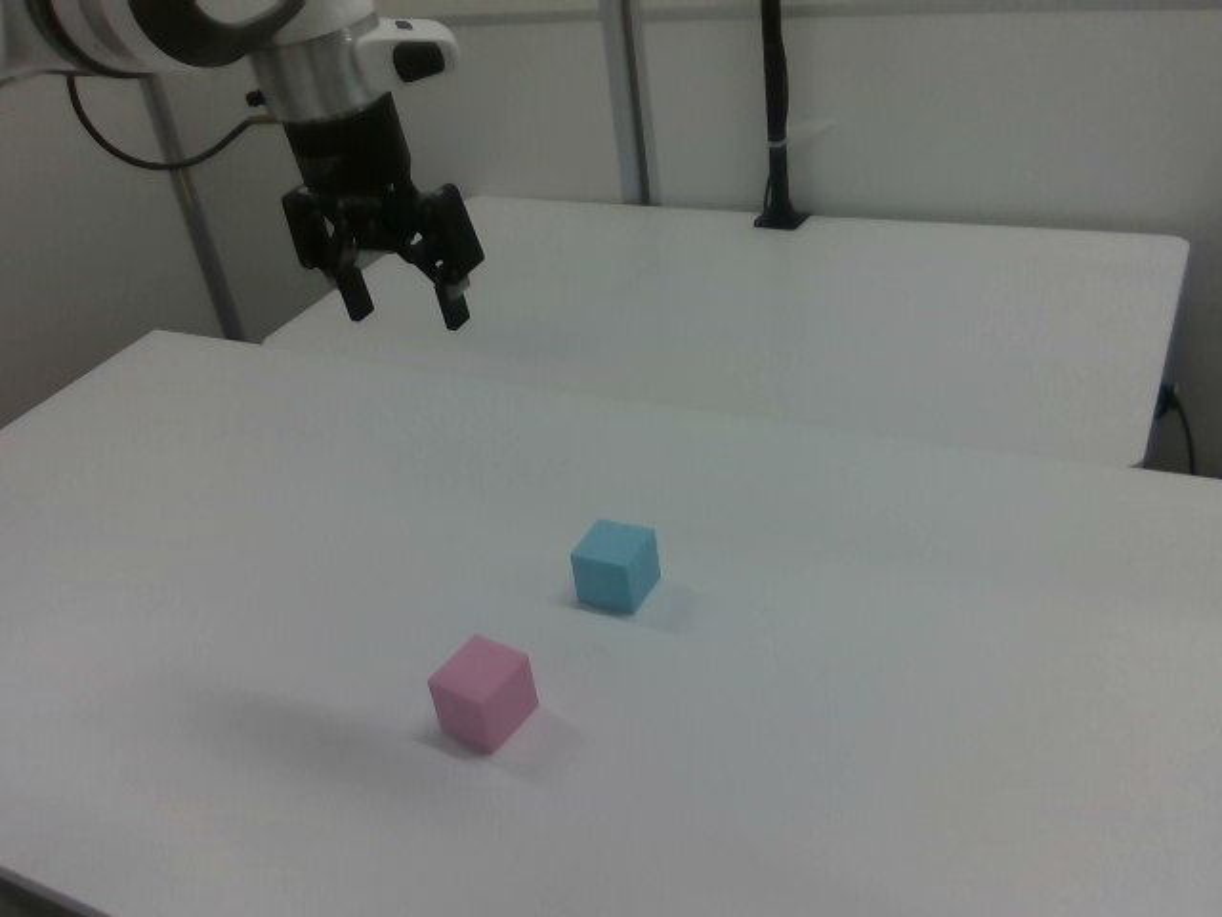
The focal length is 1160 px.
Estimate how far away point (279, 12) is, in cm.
67.1
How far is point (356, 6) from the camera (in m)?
0.72
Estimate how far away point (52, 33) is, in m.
0.67
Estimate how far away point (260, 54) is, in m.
0.72
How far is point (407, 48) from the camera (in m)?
0.74
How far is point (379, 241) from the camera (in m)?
0.82
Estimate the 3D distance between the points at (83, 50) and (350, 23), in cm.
15.6
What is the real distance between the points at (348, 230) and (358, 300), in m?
0.08
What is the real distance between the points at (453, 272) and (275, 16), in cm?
20.0
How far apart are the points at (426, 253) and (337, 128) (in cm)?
10.3
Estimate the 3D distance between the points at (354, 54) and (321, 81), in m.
0.03
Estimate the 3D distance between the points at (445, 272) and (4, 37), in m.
0.30
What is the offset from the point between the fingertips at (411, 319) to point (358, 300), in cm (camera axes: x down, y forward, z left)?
-1.6, 1.1, 4.2
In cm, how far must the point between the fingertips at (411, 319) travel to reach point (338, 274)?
6.2
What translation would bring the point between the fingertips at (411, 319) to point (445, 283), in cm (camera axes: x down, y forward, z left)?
-2.0, -5.0, -3.3
